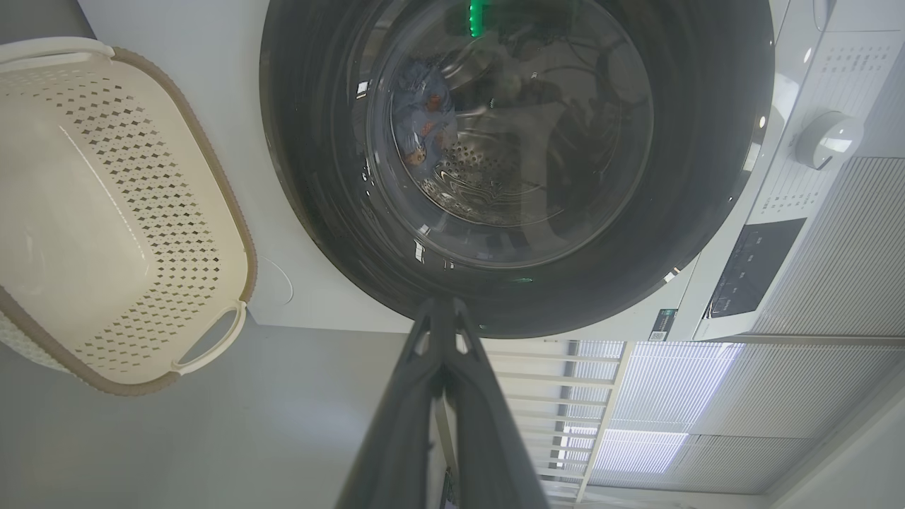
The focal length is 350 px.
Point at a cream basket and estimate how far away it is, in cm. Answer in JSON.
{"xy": [127, 253], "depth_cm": 41.3}
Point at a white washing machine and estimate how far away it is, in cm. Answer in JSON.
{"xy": [630, 249], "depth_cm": 37.5}
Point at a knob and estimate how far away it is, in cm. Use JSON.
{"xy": [831, 138], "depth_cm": 26.8}
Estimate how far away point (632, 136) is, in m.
0.350
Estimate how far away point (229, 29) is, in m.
0.324
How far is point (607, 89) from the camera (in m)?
0.344
